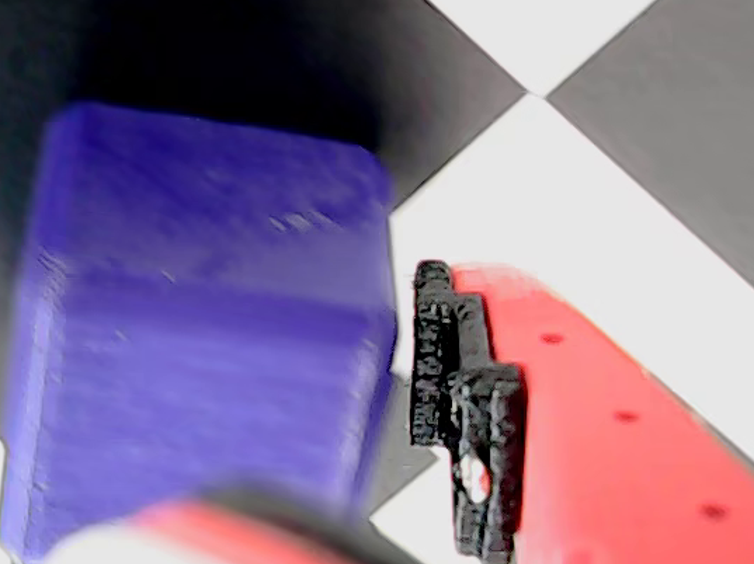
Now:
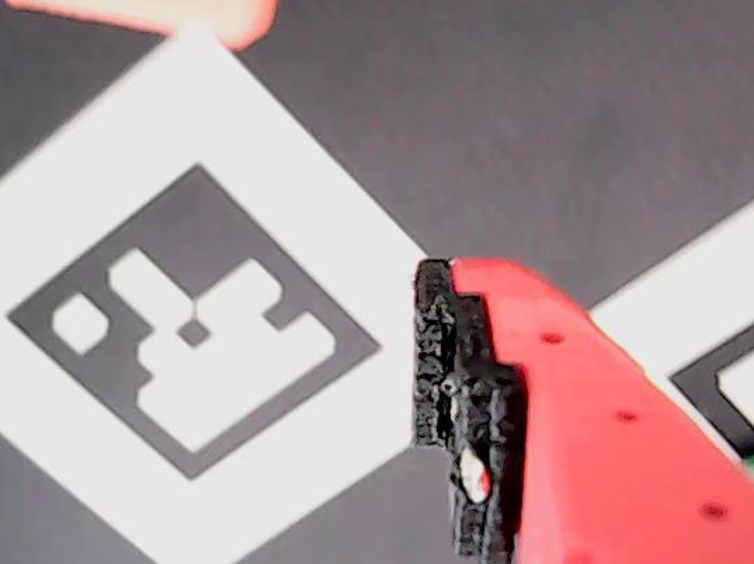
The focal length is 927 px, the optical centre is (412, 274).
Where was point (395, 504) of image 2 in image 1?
out of view
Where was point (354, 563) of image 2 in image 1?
out of view
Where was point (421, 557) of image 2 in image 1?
out of view
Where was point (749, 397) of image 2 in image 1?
out of view
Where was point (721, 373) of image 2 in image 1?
out of view
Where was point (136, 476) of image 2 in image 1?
out of view
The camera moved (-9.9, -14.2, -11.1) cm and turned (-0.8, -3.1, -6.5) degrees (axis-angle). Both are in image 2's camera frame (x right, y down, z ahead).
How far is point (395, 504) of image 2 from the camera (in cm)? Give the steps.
Same point in image 1: out of view, so can't triangulate
Depth ≈ 12.8 cm
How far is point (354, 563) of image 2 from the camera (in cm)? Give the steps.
Same point in image 1: out of view, so can't triangulate
Depth ≈ 13.3 cm
